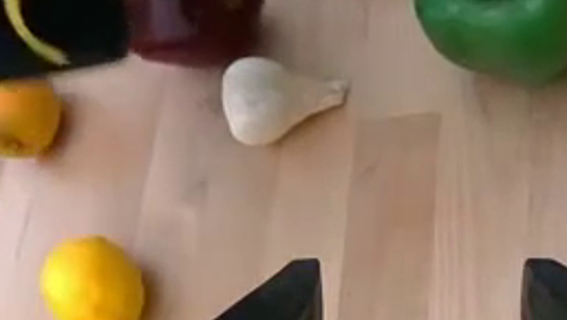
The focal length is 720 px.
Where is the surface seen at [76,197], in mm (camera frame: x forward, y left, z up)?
(483, 134, -25)

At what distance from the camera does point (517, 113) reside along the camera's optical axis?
0.348 meters

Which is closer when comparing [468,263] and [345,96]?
[468,263]

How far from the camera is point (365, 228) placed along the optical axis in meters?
0.366

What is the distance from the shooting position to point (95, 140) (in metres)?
0.494

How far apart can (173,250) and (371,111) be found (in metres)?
0.141

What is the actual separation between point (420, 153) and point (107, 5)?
167 mm

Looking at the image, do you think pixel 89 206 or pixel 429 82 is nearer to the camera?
pixel 429 82

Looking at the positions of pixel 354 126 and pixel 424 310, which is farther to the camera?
pixel 354 126

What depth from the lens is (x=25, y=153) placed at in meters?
0.495

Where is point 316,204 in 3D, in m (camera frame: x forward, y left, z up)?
(0.387, -0.019, -0.024)

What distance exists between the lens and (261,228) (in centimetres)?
39.9

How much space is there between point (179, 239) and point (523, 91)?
21.1 cm

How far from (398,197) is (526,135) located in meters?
0.071

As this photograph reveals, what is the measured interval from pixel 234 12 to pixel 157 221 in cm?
13.3

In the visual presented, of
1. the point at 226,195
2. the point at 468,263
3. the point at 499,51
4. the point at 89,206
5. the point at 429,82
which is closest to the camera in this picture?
the point at 499,51

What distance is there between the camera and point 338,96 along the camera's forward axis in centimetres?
40.3

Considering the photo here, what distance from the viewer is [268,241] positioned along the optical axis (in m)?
0.393

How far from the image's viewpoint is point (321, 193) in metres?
0.388

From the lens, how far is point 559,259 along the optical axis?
1.020ft

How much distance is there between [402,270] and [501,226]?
0.174ft

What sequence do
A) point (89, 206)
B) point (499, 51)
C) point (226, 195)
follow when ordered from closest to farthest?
point (499, 51) < point (226, 195) < point (89, 206)

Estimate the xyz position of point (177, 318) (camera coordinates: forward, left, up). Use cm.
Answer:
(40.4, 5.8, -8.9)
